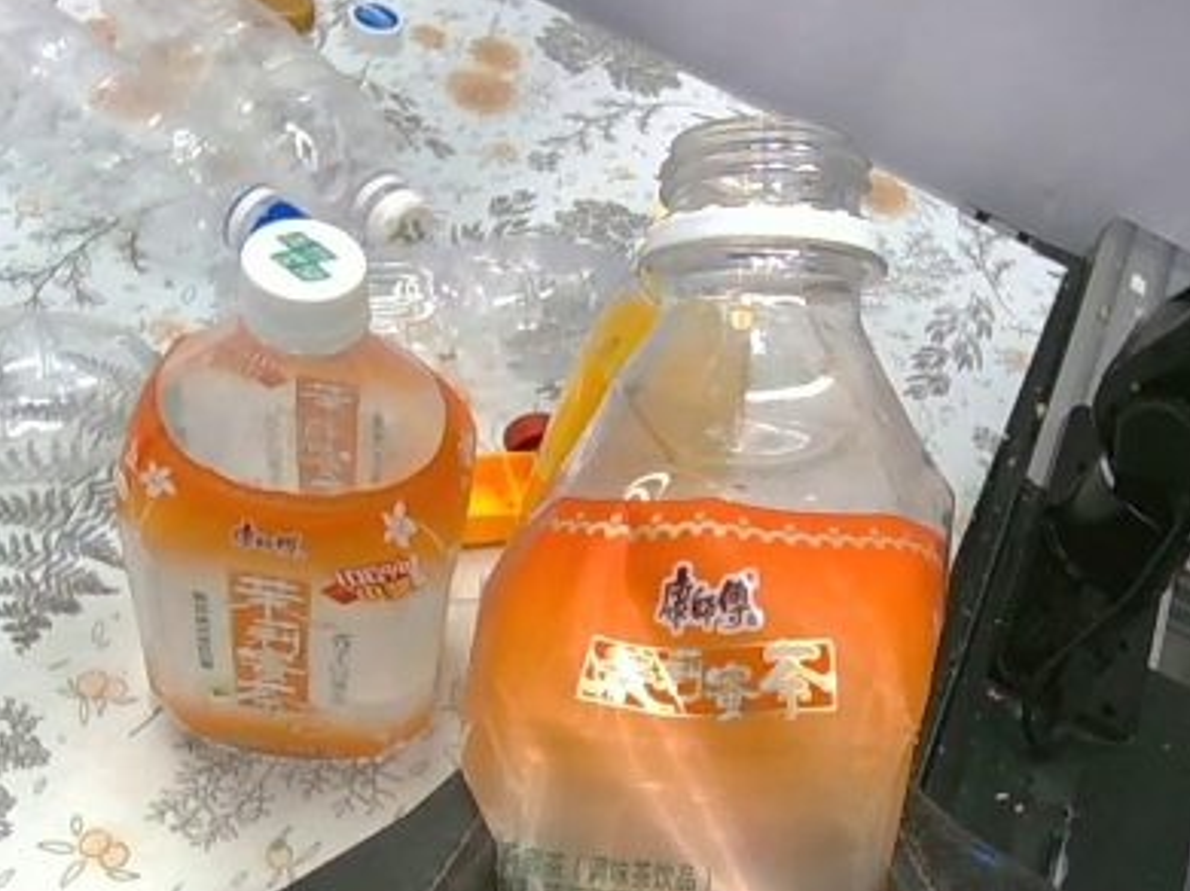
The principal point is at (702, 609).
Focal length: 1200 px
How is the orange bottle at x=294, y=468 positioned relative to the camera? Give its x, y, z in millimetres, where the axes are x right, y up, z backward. (-105, 36, -308)
